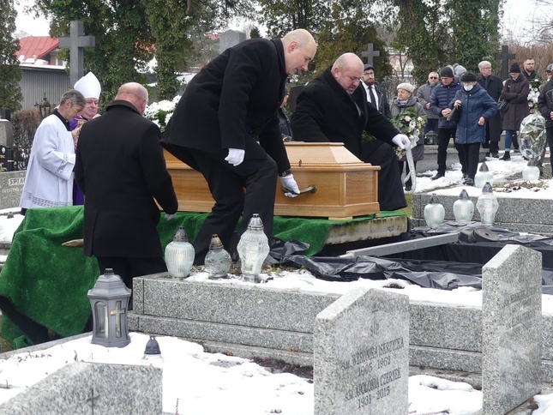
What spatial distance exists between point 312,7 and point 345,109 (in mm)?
19544

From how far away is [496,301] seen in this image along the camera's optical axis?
4029mm

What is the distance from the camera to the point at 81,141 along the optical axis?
6.32 meters

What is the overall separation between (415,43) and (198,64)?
2276cm

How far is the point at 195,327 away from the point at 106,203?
1090 mm

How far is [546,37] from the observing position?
141 ft

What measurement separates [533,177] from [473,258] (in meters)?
4.00

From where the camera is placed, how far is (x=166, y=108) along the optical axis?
26.7 feet

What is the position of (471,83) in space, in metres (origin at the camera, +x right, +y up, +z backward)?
(2.69, 1.70, -13.65)

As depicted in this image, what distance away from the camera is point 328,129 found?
788 cm

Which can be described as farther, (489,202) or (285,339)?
(489,202)

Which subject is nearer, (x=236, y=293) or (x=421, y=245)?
(x=236, y=293)

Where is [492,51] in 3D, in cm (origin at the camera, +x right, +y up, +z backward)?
(480, 346, -2206)

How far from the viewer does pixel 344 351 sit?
3.49 metres

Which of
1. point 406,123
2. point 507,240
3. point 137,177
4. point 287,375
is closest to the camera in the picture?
point 287,375

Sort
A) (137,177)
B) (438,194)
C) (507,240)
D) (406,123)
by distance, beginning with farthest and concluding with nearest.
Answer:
(406,123) → (438,194) → (507,240) → (137,177)

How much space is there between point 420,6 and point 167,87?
6.47 metres

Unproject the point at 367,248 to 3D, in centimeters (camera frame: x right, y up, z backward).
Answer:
(63, -28, -688)

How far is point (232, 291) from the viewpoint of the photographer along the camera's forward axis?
5.40 metres

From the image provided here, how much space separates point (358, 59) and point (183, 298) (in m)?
2.79

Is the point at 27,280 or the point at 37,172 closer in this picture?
the point at 27,280

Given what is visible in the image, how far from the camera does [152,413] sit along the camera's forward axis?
2.66 meters

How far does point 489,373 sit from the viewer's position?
4.10 metres
